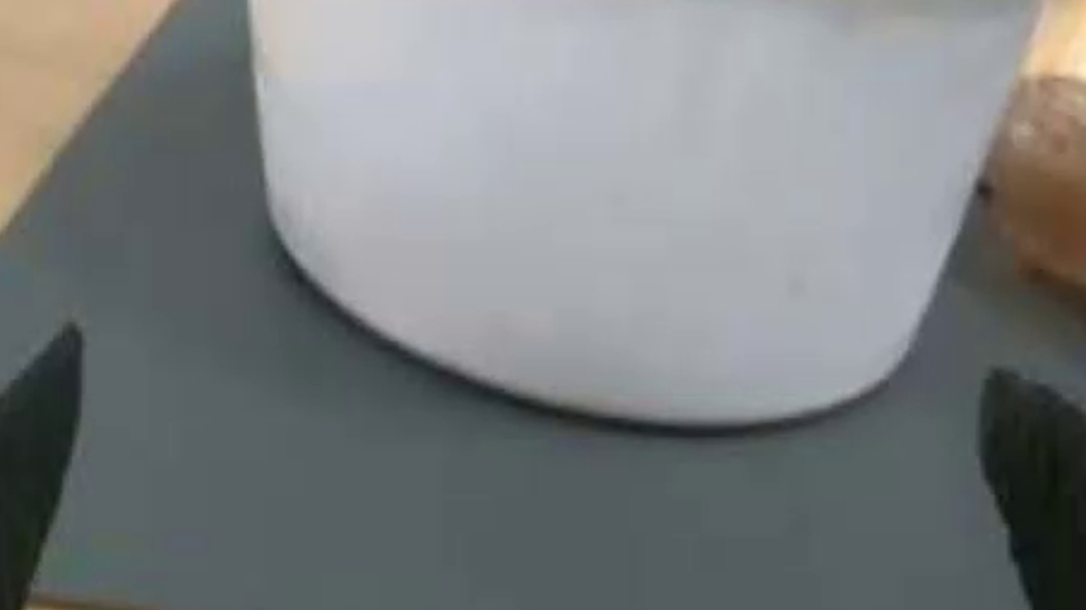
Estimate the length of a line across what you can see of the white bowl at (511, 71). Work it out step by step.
Real size ≈ 17.4 cm
Edge pixels: (251, 18), (976, 167)
Apparent size = √((976 − 251)² + (167 − 18)²) = 740 px
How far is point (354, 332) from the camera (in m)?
0.30
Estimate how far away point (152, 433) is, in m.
0.26
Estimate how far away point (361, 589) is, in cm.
23.1
